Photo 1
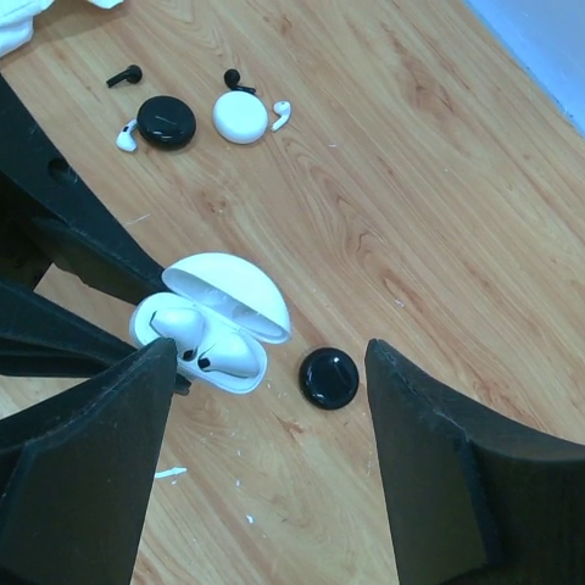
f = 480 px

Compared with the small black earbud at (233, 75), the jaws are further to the right in the image.
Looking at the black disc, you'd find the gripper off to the left in this shot.
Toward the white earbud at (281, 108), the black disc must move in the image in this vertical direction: up.
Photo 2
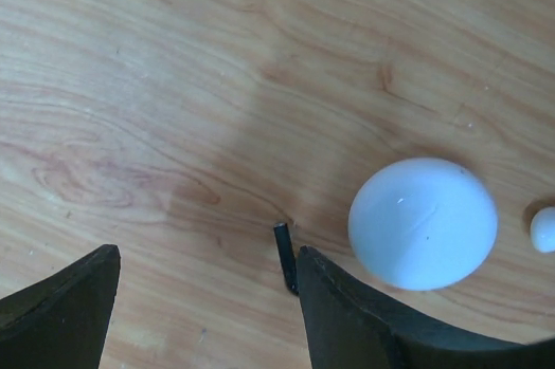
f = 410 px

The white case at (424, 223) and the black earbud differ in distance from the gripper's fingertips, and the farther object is the white case.
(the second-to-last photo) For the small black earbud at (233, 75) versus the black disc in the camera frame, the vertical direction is up.
